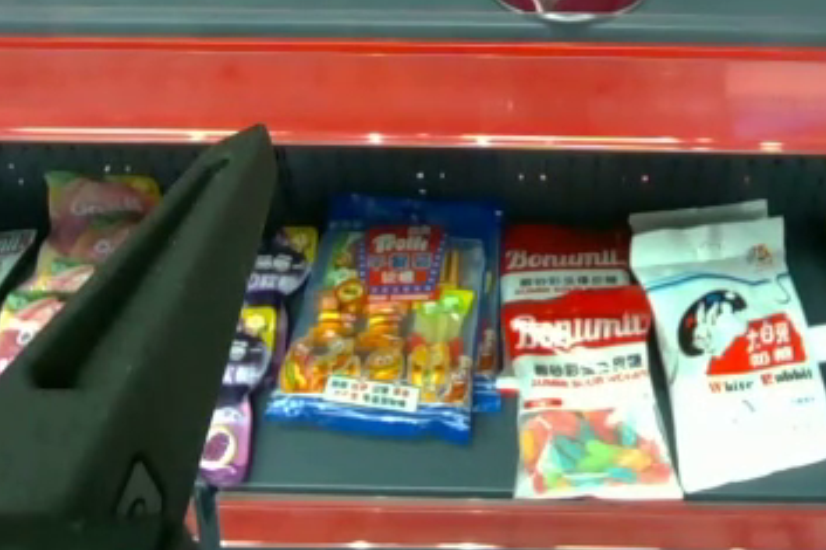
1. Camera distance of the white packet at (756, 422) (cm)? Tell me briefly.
The range from the camera to the white packet at (756, 422) is 59.5 cm.
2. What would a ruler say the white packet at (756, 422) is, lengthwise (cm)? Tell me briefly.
The estimated length of the white packet at (756, 422) is 20.9 cm.
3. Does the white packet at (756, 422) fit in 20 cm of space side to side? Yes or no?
yes
